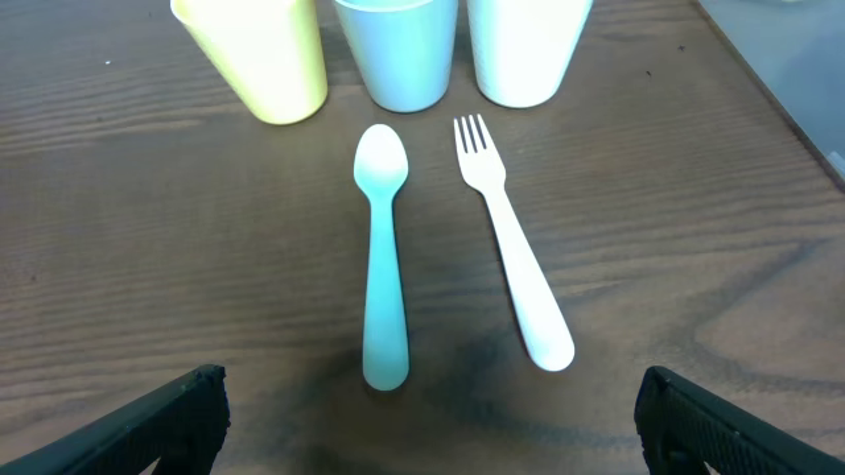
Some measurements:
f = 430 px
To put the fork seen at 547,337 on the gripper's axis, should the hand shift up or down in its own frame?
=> down
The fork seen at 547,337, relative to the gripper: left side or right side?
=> right
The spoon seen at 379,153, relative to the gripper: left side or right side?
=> left
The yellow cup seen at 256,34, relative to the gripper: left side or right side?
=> left
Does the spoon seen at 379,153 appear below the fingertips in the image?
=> no
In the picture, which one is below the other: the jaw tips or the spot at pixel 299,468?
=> the spot at pixel 299,468
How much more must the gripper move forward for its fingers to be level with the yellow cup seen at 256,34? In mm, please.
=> about 181 millimeters
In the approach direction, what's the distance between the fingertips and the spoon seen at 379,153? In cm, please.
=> about 19.1 centimeters
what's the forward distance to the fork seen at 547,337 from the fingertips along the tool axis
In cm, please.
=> about 9.2 centimeters
